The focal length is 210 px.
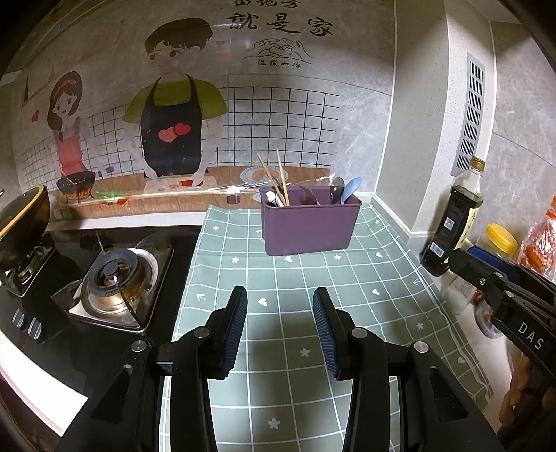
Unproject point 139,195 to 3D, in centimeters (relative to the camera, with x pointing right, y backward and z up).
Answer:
(-38.6, -49.1, 10.8)

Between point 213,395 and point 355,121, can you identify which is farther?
point 355,121

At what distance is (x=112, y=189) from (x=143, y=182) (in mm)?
119

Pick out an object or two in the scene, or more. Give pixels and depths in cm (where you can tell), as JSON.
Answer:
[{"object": "dark sauce bottle", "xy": [452, 223], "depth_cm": 31.5}, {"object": "gas burner", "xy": [116, 275], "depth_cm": 28.8}, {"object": "purple utensil holder", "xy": [311, 228], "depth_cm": 38.6}, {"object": "black pot", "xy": [24, 216]}, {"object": "light blue spoon", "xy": [350, 190], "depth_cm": 41.8}, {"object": "green checked mat", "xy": [299, 278], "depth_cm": 36.8}]

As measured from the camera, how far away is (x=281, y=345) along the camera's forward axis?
0.260 metres

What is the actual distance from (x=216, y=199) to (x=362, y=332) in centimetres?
50.4

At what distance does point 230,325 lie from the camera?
0.083m

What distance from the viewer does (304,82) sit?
38.7cm

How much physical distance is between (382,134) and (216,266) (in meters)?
0.508

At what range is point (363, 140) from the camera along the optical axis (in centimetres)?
47.8

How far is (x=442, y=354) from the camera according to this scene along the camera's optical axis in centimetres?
22.3

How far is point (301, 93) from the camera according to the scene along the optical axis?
1.321ft

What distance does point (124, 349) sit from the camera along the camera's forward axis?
21.3cm

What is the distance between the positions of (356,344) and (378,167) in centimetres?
56.4

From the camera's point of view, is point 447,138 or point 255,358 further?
point 447,138

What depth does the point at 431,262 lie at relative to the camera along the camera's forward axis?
0.375 metres

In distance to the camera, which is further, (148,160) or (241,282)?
(148,160)

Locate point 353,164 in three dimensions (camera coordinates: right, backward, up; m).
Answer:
(0.195, -0.516, 0.184)
